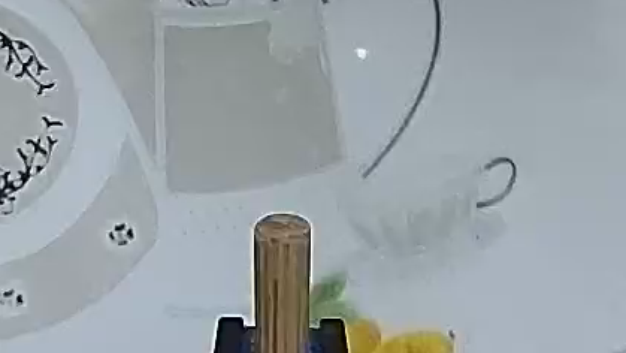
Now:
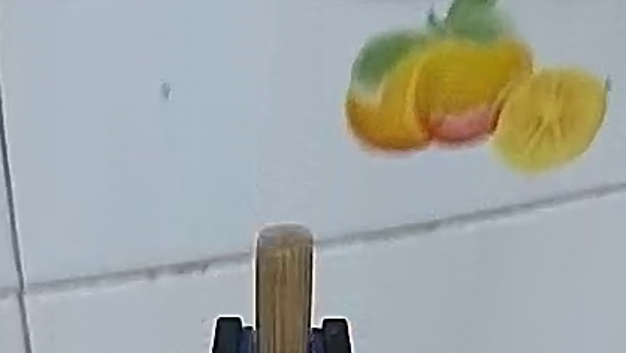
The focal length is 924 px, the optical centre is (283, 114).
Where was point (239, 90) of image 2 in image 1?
out of view
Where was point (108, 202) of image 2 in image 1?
out of view
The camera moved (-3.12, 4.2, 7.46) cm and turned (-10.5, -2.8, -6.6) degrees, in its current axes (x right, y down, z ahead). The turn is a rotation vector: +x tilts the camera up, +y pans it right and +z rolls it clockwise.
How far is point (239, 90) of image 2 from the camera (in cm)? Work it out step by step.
In image 1: out of view, so can't triangulate
Depth ≈ 26.0 cm
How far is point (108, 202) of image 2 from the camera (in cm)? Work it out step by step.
In image 1: out of view, so can't triangulate
Depth ≈ 26.0 cm
